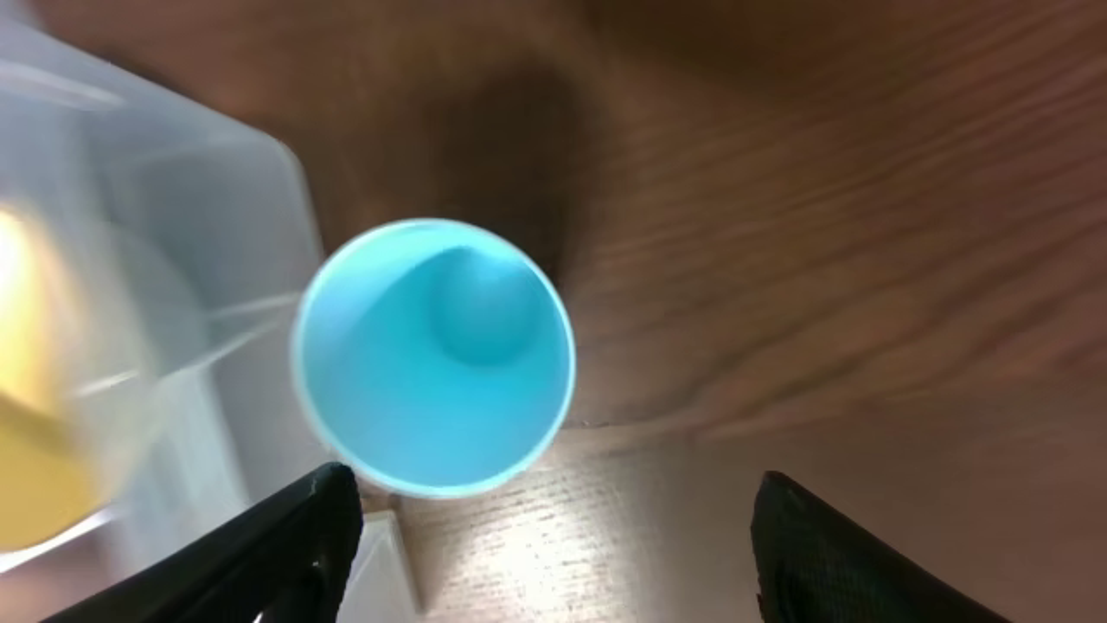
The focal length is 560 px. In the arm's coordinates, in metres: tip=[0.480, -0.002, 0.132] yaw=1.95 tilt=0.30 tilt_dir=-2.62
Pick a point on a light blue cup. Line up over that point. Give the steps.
Light blue cup: at (436, 355)
Spot straight below the gripper: (557, 412)
Gap right in the picture ≈ -0.051 m
Gap up in the picture ≈ 0.000 m
Picture right, in the arm's axes = (cos(yaw), sin(yaw)) = (cos(1.95), sin(1.95)) = (-0.370, 0.929)
Picture up, in the arm's axes = (-sin(yaw), cos(yaw)) = (-0.929, -0.370)
Move = gap right · picture right + gap up · picture up = -0.051 · (-0.370, 0.929) + 0.000 · (-0.929, -0.370) = (0.019, -0.047) m
Goal = tip + move = (0.480, -0.002) + (0.019, -0.047) = (0.499, -0.049) m
Length of the move = √(0.019² + (-0.047)²) = 0.051 m
Lined up before the move (within 0.02 m)? 0.051 ≥ 0.02, so no
